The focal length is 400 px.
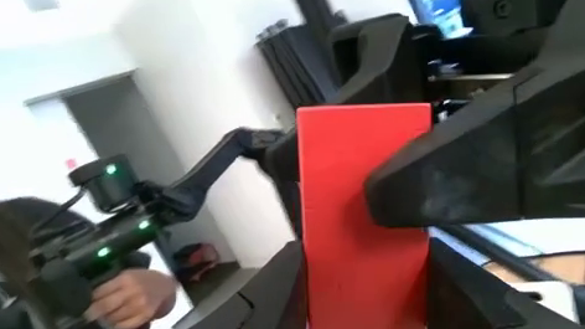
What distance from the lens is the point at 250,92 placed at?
3236mm

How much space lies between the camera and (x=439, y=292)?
8.3 cm

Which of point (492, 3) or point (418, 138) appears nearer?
point (418, 138)

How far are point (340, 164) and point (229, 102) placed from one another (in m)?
3.261

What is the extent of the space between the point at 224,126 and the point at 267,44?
0.738 metres

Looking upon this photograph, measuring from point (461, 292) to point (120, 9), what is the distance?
3.999 meters

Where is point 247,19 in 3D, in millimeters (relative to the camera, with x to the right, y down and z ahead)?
(-352, -1154, 3313)

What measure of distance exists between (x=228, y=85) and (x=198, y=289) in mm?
1930

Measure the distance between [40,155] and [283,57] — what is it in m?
1.993

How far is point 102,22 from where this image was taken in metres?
3.745

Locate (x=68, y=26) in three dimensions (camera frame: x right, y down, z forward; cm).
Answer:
(-187.0, -115.0, 357.4)

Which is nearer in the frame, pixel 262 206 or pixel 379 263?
pixel 379 263

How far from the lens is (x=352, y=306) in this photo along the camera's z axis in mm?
96

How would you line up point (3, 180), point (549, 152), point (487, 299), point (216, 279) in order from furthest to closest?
point (216, 279), point (3, 180), point (549, 152), point (487, 299)

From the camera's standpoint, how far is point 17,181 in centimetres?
302.4

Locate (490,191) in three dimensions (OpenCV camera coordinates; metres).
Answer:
(0.046, 0.006, 0.090)

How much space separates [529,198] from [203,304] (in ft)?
12.253

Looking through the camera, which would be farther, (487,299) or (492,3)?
(492,3)

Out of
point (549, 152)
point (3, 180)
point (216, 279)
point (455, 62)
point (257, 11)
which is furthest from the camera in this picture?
point (216, 279)

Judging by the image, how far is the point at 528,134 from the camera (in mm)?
87

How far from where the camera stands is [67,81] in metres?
3.456

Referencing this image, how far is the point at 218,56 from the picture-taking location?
317.7 cm

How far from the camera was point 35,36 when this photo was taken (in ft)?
11.033
